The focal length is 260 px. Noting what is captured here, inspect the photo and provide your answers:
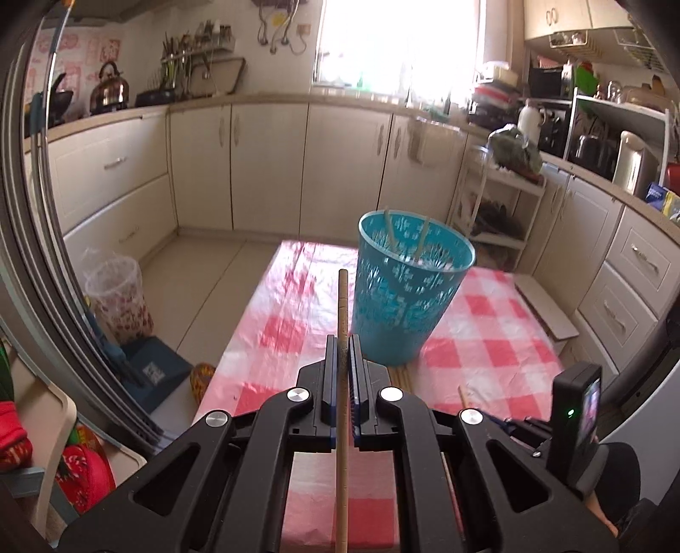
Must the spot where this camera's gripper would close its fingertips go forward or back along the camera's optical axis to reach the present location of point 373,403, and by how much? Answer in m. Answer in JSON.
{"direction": "back", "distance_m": 0.052}

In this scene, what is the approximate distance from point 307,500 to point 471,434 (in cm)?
20.1

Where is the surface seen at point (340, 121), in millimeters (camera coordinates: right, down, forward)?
(10, -689, 1014)

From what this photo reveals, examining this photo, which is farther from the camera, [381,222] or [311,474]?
[381,222]

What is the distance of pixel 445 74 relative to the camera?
1.26 meters

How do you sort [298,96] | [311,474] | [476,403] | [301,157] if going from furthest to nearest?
1. [301,157]
2. [298,96]
3. [476,403]
4. [311,474]

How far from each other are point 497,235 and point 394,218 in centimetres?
94.7

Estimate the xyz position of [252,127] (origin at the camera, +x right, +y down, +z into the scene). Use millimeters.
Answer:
(-400, -692, 1030)

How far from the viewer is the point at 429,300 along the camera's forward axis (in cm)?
24.2

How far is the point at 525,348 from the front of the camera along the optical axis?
0.35 m

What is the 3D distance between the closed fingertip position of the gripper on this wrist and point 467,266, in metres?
0.17

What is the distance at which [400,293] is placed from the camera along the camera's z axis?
0.24m

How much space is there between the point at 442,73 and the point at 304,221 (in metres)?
1.39

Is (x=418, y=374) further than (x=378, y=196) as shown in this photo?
No

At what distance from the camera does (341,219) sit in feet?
4.24

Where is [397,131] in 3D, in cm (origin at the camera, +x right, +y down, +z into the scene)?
(26.3, -65.0, 102.6)

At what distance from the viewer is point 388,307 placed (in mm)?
260

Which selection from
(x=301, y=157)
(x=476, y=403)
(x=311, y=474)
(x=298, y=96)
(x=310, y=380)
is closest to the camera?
(x=310, y=380)

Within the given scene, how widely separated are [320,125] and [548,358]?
1162 millimetres

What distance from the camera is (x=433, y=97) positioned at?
4.464ft

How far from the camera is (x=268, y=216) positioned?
1.29m

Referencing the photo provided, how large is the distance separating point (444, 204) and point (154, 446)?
4.954 feet

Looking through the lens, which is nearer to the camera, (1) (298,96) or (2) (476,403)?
(2) (476,403)

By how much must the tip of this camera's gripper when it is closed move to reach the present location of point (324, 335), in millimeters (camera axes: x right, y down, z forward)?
(-19, 44, 218)

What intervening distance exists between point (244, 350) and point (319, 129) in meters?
1.05

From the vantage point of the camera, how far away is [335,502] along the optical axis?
0.17m

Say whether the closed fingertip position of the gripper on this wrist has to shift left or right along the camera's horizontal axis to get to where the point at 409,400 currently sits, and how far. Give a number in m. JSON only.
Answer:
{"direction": "right", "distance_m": 0.023}
